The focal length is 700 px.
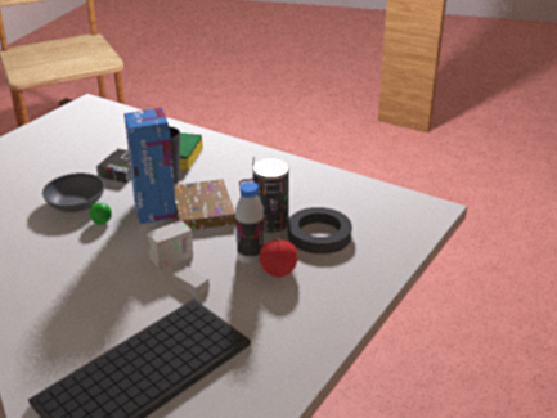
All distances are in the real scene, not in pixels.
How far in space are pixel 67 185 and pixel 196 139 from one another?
11.83 inches

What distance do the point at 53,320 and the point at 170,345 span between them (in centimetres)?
20.9

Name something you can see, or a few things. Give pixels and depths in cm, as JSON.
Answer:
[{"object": "box", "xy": [151, 165], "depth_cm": 125.5}]

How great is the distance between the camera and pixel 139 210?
129.7 centimetres

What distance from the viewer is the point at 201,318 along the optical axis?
107.6 cm

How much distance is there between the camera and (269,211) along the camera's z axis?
1.26 m

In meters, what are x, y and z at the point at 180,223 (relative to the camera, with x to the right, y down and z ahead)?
(-0.171, 0.025, 1.218)

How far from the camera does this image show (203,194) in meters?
1.36

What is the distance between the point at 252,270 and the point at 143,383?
1.017ft

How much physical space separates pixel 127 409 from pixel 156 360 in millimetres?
93

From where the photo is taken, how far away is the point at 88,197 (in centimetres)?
138.6

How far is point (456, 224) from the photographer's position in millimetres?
1340

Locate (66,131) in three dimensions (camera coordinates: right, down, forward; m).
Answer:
(-0.512, -0.186, 1.640)

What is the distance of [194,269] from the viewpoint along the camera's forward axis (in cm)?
120.3

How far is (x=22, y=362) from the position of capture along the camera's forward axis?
1012mm
